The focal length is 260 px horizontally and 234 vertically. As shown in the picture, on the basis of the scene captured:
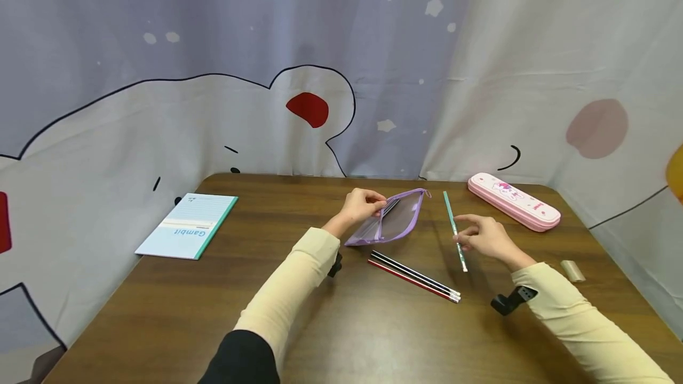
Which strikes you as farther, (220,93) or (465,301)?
(220,93)

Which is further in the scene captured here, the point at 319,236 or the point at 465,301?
the point at 465,301

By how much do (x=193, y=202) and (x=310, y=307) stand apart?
1.509 ft

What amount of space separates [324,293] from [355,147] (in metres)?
0.417

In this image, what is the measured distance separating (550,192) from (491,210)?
0.337 metres

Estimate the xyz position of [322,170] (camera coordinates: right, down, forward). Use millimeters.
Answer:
(-68, -75, 789)

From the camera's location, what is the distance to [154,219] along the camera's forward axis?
0.650 m

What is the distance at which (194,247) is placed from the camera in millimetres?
583

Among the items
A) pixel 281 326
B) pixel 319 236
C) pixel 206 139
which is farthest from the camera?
pixel 206 139

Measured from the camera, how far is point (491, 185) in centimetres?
68.8

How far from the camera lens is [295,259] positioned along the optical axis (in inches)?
15.10

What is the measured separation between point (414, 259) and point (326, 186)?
34.3 cm

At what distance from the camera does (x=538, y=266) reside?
1.243 feet

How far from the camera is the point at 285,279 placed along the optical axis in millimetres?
362

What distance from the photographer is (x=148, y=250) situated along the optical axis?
0.580m

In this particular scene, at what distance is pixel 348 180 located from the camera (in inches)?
31.20

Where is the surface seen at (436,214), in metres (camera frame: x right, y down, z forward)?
(0.231, 0.060, 0.663)

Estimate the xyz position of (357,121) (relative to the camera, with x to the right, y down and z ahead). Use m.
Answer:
(0.032, -0.200, 0.664)

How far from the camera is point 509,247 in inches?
16.24

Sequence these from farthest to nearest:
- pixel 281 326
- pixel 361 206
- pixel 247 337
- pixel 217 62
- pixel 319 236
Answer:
1. pixel 217 62
2. pixel 361 206
3. pixel 319 236
4. pixel 281 326
5. pixel 247 337

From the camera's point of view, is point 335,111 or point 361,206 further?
point 335,111

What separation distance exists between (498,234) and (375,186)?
38.7 cm

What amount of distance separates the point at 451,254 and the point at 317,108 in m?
0.485
